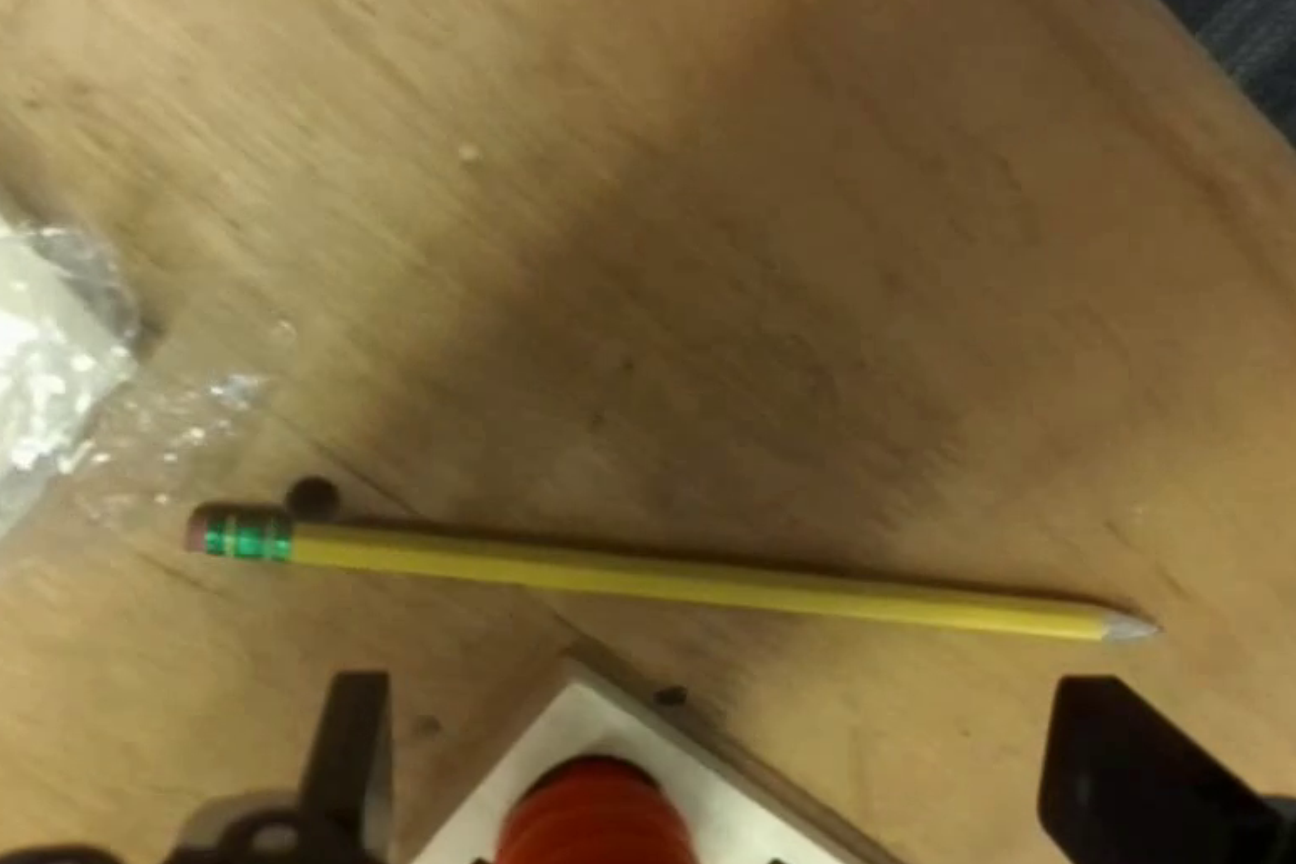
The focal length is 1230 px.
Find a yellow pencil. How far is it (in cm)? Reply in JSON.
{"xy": [687, 580], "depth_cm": 22.1}
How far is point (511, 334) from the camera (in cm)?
20.9
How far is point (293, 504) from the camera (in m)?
0.216
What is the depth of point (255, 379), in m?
0.208
